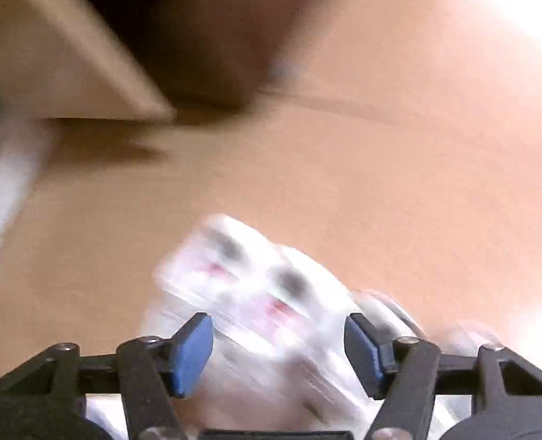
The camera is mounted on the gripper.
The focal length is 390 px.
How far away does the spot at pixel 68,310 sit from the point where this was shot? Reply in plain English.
I'd estimate 40.7cm.
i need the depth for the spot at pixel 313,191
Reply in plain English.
Somewhere near 36.2cm.
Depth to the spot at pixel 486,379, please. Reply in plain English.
It's roughly 7.1cm from the lens.
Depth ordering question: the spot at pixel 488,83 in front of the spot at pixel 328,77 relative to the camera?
yes
